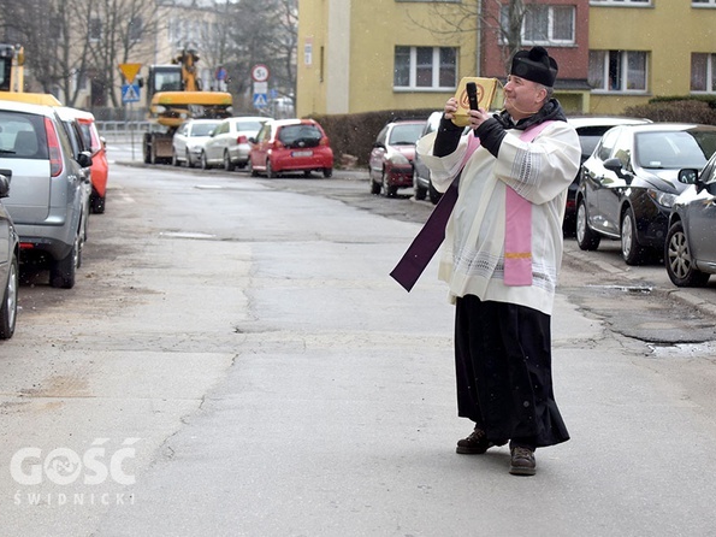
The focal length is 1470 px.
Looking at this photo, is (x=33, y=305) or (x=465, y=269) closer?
(x=465, y=269)

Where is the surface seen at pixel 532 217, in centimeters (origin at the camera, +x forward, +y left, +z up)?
(631, -75, 22)

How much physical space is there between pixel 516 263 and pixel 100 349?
4426mm

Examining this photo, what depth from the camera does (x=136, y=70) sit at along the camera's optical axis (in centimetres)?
5014

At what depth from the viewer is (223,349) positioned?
1001 cm

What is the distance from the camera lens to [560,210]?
642 cm

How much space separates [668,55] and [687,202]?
3958 centimetres

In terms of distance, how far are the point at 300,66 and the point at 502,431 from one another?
55540 millimetres

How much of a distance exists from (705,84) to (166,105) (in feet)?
63.9

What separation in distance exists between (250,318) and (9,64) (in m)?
28.1

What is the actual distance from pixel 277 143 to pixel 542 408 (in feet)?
102

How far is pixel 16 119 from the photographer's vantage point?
1331cm

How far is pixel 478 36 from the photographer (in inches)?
2001

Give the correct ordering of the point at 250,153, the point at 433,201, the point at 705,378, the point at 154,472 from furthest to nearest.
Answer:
the point at 250,153, the point at 433,201, the point at 705,378, the point at 154,472

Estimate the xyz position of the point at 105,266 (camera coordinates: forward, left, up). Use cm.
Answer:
(1575, 271, 2)

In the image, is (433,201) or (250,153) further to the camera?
(250,153)

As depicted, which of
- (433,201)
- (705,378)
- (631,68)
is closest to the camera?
(705,378)

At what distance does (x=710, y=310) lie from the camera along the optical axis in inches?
473

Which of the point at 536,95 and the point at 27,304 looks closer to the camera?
the point at 536,95

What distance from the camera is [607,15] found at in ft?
169

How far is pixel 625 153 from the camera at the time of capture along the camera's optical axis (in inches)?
661

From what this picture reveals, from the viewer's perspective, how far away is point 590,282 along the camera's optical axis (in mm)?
14750

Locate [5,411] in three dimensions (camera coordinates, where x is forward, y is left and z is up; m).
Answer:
(7.71, 1.85, -0.75)
